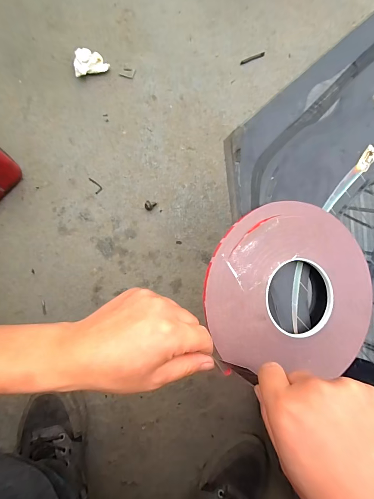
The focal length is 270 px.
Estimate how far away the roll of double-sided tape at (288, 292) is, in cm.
27.7
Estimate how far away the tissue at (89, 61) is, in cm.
55.3
